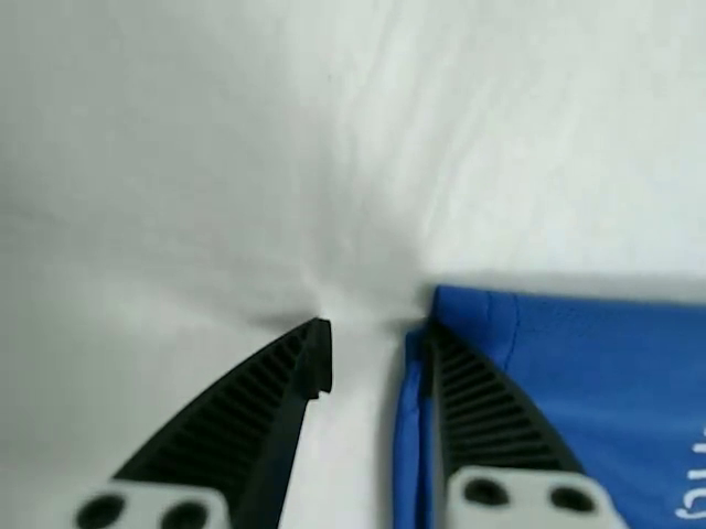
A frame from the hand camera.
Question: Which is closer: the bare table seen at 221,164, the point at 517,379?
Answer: the bare table seen at 221,164

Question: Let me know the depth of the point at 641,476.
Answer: ~0.14m

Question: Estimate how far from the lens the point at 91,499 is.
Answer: ~0.07m

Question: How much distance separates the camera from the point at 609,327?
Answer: ~0.13m

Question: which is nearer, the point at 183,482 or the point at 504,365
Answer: the point at 183,482

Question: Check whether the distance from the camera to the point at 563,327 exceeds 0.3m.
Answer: no

